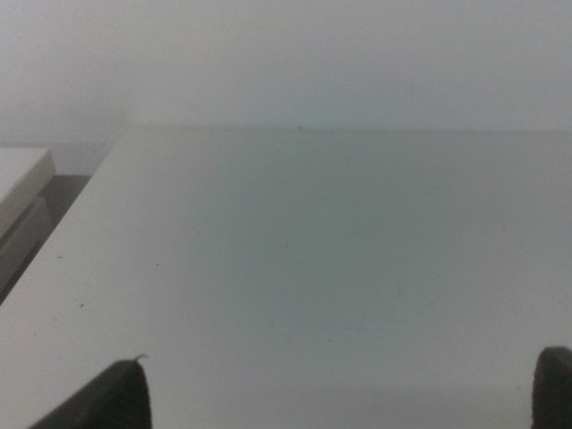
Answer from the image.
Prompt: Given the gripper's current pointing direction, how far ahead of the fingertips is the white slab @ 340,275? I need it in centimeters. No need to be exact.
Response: around 28 centimeters

